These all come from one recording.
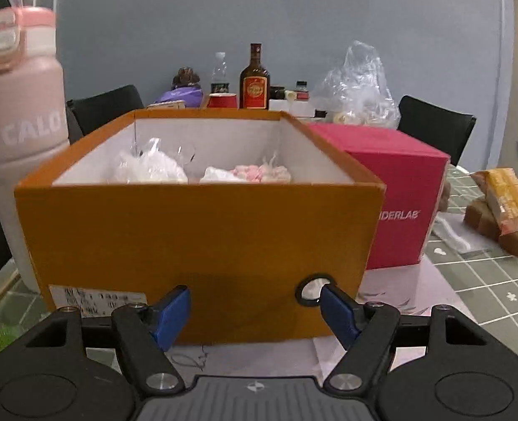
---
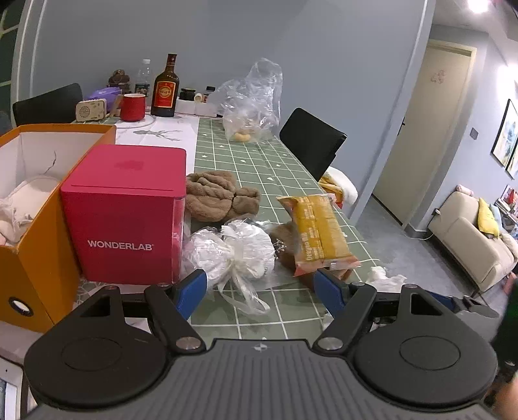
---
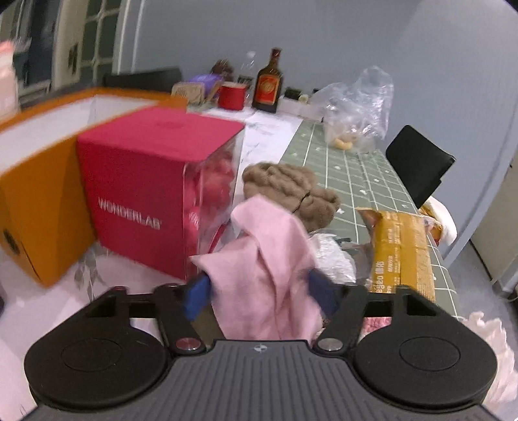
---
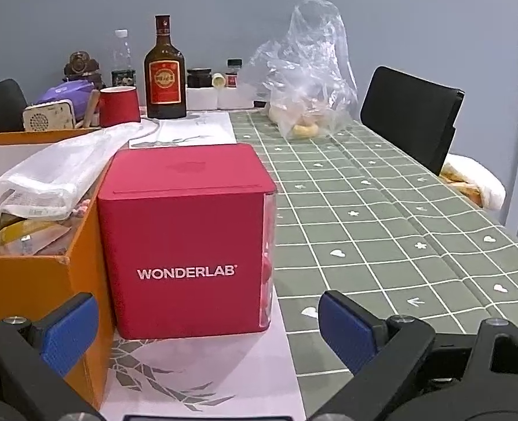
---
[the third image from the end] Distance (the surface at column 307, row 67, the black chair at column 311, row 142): 52.4cm.
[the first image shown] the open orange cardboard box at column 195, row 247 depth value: 16.3cm.
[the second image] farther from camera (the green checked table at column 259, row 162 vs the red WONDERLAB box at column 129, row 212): The green checked table.
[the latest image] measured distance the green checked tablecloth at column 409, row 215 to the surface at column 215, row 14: 84.2cm.
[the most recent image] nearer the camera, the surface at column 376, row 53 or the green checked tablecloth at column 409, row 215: The green checked tablecloth at column 409, row 215.
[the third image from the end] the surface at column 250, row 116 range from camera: 70.8cm.
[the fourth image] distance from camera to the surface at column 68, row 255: 19.8cm.
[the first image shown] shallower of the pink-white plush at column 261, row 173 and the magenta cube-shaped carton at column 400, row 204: The magenta cube-shaped carton.
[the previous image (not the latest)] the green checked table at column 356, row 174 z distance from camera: 50.6cm.
